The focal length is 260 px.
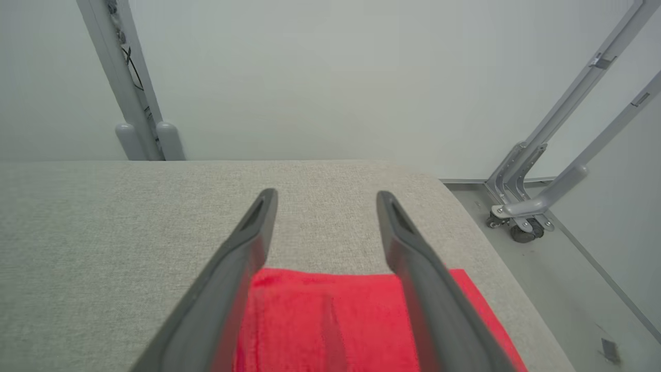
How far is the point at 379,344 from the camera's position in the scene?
153mm

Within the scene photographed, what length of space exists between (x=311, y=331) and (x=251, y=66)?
0.47 m

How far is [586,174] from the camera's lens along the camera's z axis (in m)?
0.66

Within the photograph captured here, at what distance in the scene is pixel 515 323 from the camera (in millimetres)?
217

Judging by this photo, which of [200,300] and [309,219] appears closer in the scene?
[200,300]

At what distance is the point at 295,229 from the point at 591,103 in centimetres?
90.4

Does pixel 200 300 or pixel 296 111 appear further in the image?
pixel 296 111

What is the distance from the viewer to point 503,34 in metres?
0.51

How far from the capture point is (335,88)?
537 millimetres

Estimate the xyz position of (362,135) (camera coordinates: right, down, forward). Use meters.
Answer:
(0.083, -0.119, 0.635)

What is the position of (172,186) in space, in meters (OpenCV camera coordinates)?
(-0.165, 0.004, 0.262)

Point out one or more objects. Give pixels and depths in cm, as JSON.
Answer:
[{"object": "garment", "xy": [320, 320], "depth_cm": 15.6}]

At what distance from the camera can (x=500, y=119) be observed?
67.1 cm

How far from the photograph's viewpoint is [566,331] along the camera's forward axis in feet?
1.89

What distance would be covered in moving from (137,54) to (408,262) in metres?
0.56

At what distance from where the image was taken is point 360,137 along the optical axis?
63.9 centimetres

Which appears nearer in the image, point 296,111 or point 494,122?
point 296,111

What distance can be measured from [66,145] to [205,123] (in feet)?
0.96
